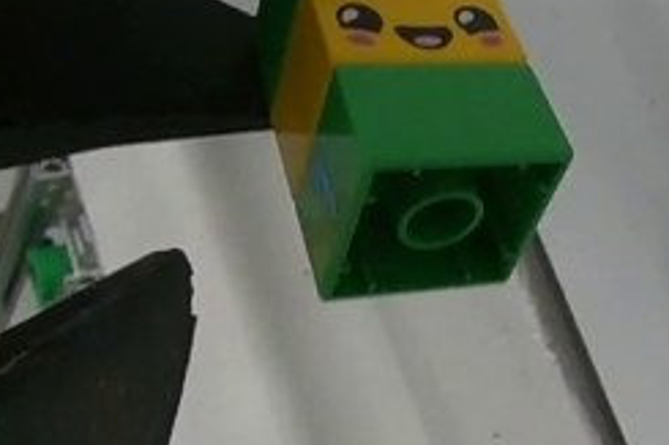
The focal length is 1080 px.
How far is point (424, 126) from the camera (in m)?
0.146
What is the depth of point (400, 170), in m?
0.142
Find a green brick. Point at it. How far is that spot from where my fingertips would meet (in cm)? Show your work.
Where the fingertips would meet: pixel (450, 275), depth ≈ 14.9 cm
Green brick: pixel (440, 162), depth ≈ 14.3 cm
Ahead = object depth - fingertip depth = 14.3 - 14.9 = -0.6 cm
Right of the fingertips ≈ -0.1 cm
Down from the fingertips ≈ -1.6 cm
Straight-line distance = √(ahead² + right² + down²) = √((-0.6)² + (-0.1)² + (-1.6)²) = 1.7 cm
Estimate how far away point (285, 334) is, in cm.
58.7
